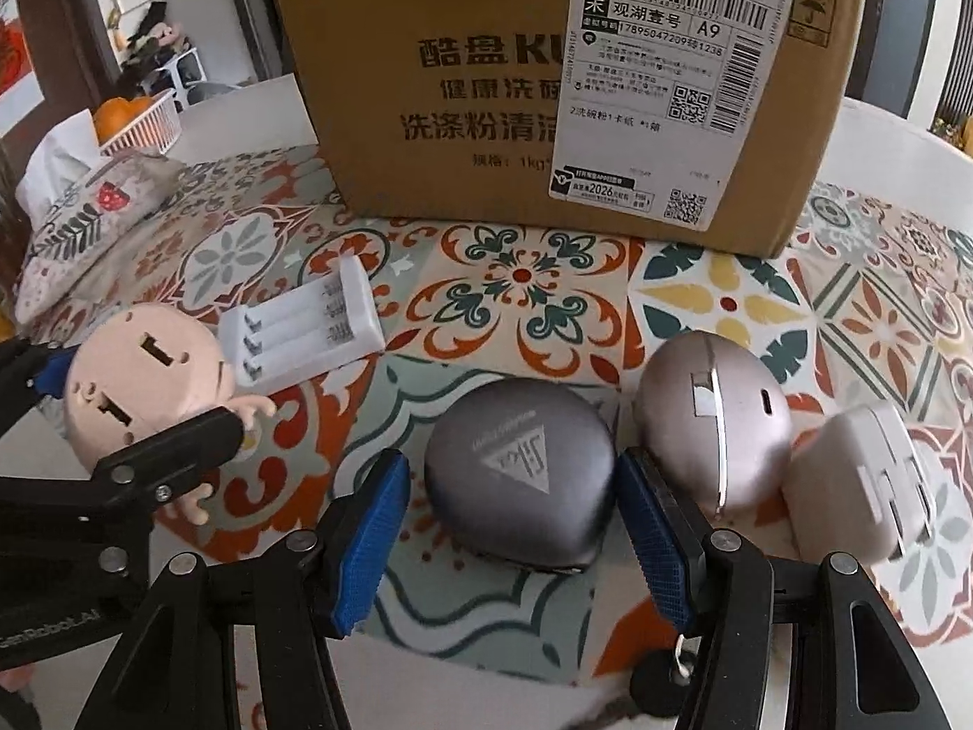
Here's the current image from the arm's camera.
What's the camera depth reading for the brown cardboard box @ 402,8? 12.0 cm
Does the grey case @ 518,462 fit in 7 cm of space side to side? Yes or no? yes
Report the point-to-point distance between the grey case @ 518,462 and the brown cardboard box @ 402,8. 16.0 cm
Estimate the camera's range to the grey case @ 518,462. 10.4 cm
